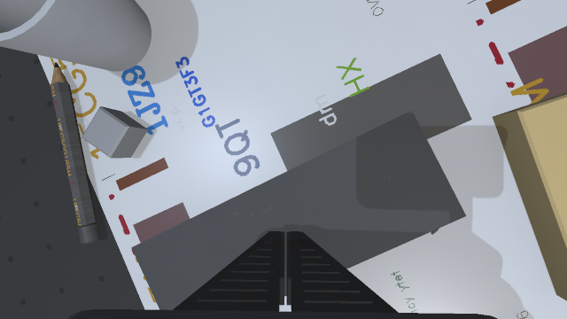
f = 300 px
the cup depth along approach from the jaw tips = 4.2 centimetres.
the block at (316,199) depth along approach from the jaw tips = 1.5 centimetres.
the block at (114,133) depth along approach from the jaw tips = 6.4 centimetres.
the pencil depth along approach from the jaw tips = 7.5 centimetres.
point (510,213) depth along approach from the jaw tips = 5.0 centimetres.
